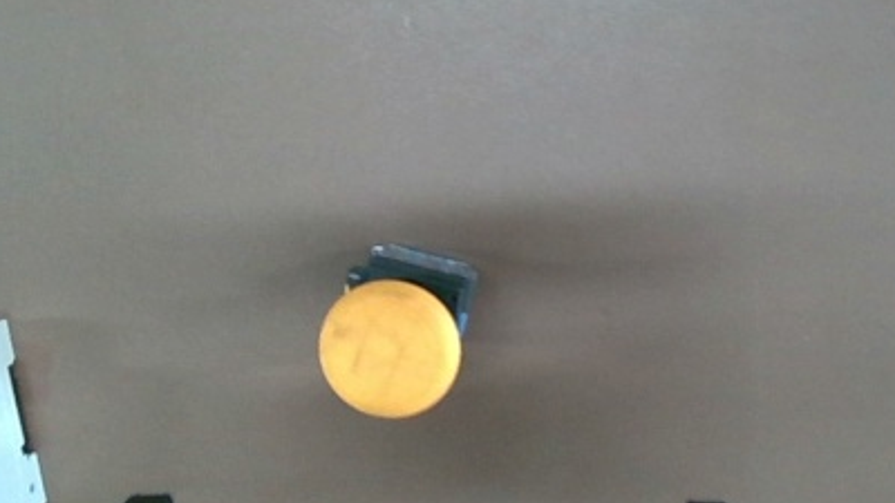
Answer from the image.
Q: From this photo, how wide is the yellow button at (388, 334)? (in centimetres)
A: 3.8 cm
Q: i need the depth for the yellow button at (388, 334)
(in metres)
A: 0.238 m
